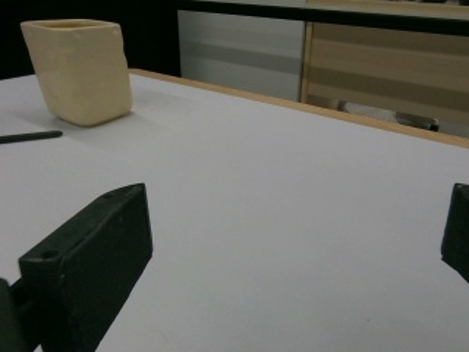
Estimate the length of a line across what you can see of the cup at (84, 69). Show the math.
Actual span: about 10.1 cm
Edge pixels: (37, 78), (126, 61)
Apparent span = sqrt((126 - 37)^2 + (78 - 61)^2) = 91 px
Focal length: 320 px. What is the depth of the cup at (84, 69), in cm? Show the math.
Distance from the camera = focal length * actual span / apparent span = 320 * 10.1 / 91 = 35.5 cm
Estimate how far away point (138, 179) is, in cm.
28.4
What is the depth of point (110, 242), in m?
0.07
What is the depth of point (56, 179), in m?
0.28
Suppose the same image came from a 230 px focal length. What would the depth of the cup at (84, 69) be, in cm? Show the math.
Distance from the camera = focal length * actual span / apparent span = 230 * 10.1 / 91 = 25.5 cm
